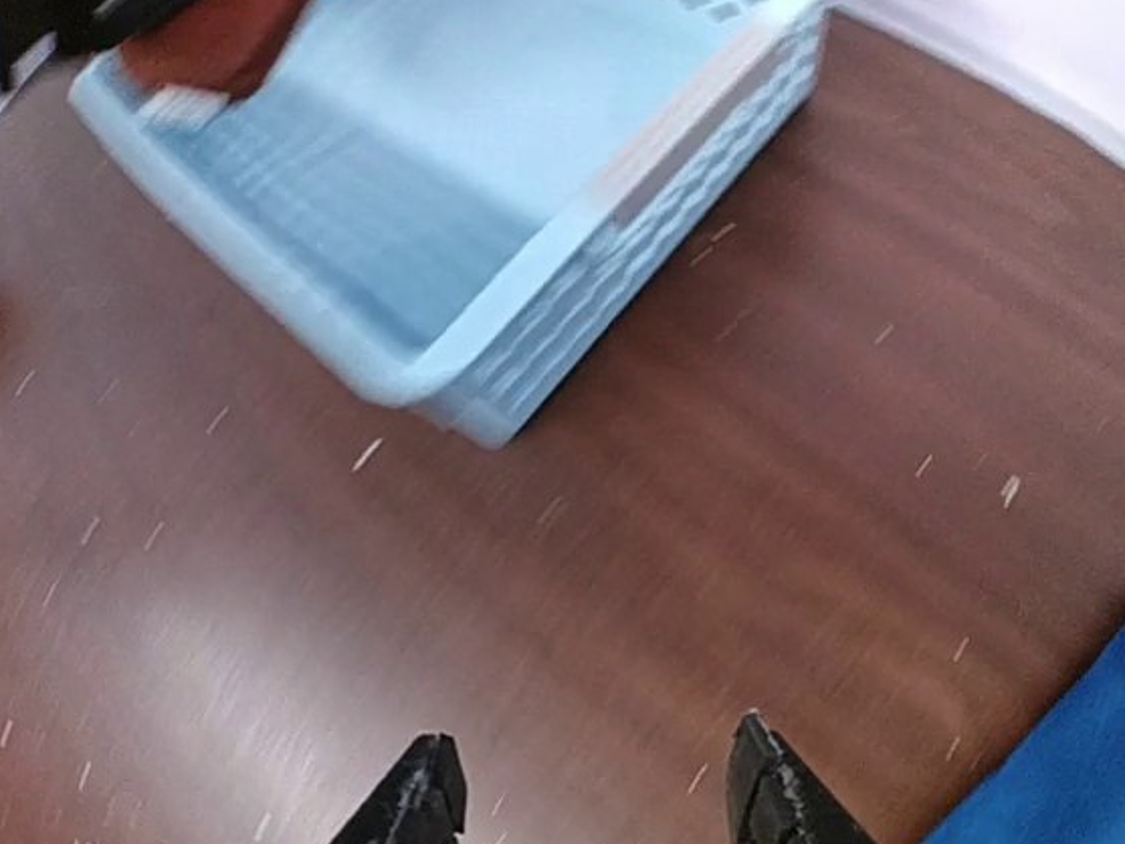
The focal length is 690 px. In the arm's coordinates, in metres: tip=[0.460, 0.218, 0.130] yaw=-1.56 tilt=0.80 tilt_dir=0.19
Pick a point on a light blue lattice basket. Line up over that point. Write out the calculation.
Light blue lattice basket: at (501, 114)
Where the gripper would land: (661, 711)
Error right in the picture ≈ -0.055 m
Error up in the picture ≈ 0.234 m
Picture right, in the arm's axes = (cos(yaw), sin(yaw)) = (cos(-1.56), sin(-1.56)) = (0.011, -1.000)
Picture up, in the arm's axes = (-sin(yaw), cos(yaw)) = (1.000, 0.011)
Move = error right * picture right + error up * picture up = -0.055 * (0.011, -1.000) + 0.234 * (1.000, 0.011) = (0.233, 0.058) m
Target = tip + move = (0.460, 0.218) + (0.233, 0.058) = (0.693, 0.276) m
Length of the move = sqrt(0.233^2 + 0.058^2) = 0.240 m
Lined up before moving (within 0.02 m)? 0.240 >= 0.02, so no
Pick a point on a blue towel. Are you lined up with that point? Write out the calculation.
Blue towel: at (1107, 800)
Where the gripper would land: (661, 711)
Error right in the picture ≈ 0.124 m
Error up in the picture ≈ -0.037 m
Picture right, in the arm's axes = (cos(yaw), sin(yaw)) = (cos(-1.56), sin(-1.56)) = (0.011, -1.000)
Picture up, in the arm's axes = (-sin(yaw), cos(yaw)) = (1.000, 0.011)
Move = error right * picture right + error up * picture up = 0.124 * (0.011, -1.000) + (-0.037) * (1.000, 0.011) = (-0.036, -0.124) m
Target = tip + move = (0.460, 0.218) + (-0.036, -0.124) = (0.424, 0.094) m
Length of the move = sqrt((-0.036)^2 + (-0.124)^2) = 0.129 m
Lined up (within 0.02 m)? 0.129 >= 0.02, so no
